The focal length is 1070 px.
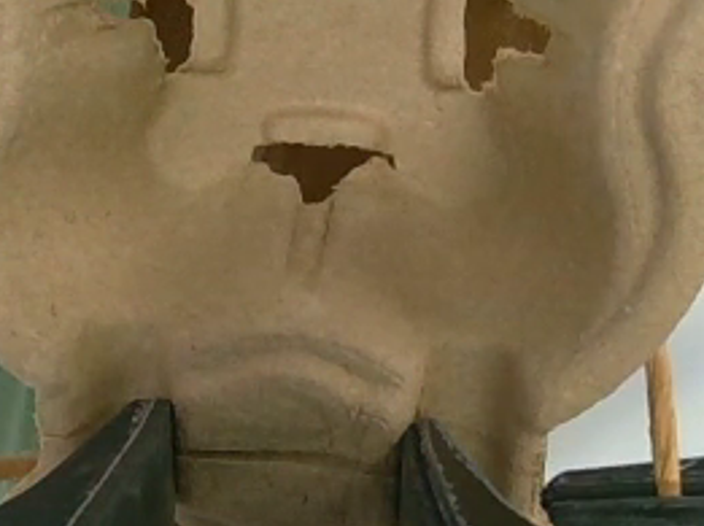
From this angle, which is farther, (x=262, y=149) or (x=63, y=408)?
(x=262, y=149)

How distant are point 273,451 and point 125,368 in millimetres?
24

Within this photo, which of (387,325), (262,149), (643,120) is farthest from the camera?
(262,149)

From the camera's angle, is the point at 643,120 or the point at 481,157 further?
the point at 481,157

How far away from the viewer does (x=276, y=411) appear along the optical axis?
0.472 feet

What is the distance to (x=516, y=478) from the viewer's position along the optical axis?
0.473 feet

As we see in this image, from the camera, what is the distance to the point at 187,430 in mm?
147

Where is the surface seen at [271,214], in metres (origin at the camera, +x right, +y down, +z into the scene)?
(-0.013, -0.007, 0.163)

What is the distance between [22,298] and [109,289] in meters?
0.013

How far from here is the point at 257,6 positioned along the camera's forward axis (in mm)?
164

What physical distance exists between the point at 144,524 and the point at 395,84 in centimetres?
7.9

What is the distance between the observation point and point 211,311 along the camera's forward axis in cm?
14.8

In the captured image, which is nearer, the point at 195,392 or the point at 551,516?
the point at 195,392

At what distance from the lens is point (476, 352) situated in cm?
14.6

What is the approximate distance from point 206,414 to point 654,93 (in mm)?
72

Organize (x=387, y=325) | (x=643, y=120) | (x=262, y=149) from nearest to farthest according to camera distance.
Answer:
(x=643, y=120) < (x=387, y=325) < (x=262, y=149)

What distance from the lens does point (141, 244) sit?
15.9 cm

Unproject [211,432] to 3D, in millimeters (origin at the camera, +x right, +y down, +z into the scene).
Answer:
(-20, 24, 147)

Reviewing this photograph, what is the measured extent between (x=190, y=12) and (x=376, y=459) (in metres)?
0.074

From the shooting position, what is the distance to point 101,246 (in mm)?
155

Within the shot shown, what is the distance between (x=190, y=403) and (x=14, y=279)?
0.029 m

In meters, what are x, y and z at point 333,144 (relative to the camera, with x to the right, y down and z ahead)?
(-0.003, -0.018, 0.168)

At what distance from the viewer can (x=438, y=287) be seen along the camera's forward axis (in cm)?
15.4
